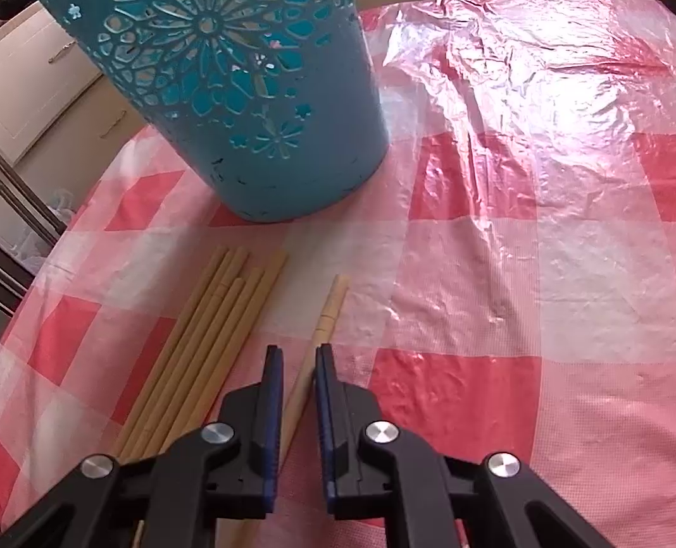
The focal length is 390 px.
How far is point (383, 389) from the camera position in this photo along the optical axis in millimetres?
119

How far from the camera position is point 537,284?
12.0 centimetres

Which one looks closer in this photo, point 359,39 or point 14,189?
point 359,39

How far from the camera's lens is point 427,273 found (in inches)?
5.48

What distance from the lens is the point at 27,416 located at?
16.1cm

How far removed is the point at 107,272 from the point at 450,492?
22.6 cm

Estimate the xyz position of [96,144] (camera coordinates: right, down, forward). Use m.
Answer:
(-0.788, -0.429, 1.053)

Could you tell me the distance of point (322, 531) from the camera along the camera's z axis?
0.315 ft

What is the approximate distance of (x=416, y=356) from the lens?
0.122 m

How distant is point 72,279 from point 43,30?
1131 millimetres

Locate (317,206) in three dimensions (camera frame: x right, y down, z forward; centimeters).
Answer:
(-0.9, -3.1, 17.6)

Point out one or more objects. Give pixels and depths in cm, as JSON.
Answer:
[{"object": "lone chopstick", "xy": [330, 312], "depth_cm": 14.3}, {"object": "checked tablecloth", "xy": [555, 284], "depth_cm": 11.7}]

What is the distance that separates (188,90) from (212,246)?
8.9 cm

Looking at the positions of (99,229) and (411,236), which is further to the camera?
(99,229)

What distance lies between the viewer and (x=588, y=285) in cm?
11.2

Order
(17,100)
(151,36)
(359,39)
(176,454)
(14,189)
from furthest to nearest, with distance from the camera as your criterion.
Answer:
(17,100) → (14,189) → (359,39) → (151,36) → (176,454)

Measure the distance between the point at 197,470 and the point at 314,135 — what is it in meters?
0.128

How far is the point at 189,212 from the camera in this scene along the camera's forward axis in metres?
0.218
